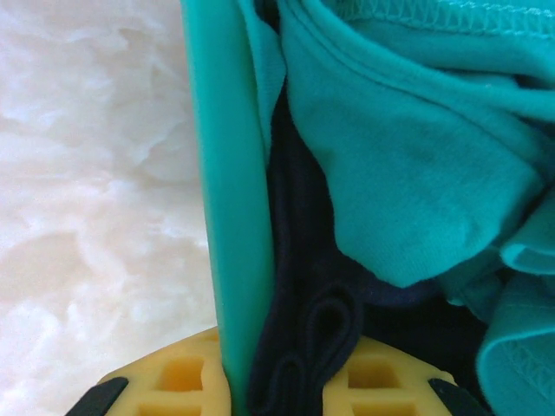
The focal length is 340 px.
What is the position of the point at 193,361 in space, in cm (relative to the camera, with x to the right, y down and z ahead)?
(-1.8, 3.2, 7.1)

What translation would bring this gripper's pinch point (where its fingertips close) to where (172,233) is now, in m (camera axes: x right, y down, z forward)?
(-0.051, -0.025, 0.071)

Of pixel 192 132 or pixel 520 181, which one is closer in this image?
pixel 520 181

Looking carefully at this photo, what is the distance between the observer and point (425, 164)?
0.213 feet

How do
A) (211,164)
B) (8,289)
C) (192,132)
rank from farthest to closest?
(192,132) > (8,289) > (211,164)

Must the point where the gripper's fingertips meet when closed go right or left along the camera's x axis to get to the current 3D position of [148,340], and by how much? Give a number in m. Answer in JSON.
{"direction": "left", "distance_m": 0.060}

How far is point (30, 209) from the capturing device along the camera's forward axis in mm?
137

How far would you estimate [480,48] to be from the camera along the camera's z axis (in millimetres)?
68

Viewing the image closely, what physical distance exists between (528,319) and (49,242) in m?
0.162

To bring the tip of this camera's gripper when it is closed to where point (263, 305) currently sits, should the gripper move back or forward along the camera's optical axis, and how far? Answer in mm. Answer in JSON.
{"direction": "back", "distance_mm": 22}

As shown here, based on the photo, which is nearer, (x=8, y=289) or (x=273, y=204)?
(x=273, y=204)

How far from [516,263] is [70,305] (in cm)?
15.7

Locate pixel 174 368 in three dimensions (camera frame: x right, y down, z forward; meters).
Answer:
(-0.021, 0.033, 0.070)

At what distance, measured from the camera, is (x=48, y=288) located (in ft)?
0.456

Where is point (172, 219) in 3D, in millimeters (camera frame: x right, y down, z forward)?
(-51, 4, 165)

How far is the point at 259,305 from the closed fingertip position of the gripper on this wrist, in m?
0.028

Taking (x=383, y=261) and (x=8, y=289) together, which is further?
(x=8, y=289)

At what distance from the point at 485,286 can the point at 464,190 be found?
0.031 meters

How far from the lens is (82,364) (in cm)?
14.4

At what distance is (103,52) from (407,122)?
0.146 metres

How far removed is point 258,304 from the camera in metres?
0.070

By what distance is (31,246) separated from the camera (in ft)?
0.449

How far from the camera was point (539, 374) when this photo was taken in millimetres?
68

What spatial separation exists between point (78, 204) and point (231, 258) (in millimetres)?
111

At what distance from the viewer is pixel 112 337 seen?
0.490 ft

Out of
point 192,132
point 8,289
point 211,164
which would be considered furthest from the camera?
point 192,132
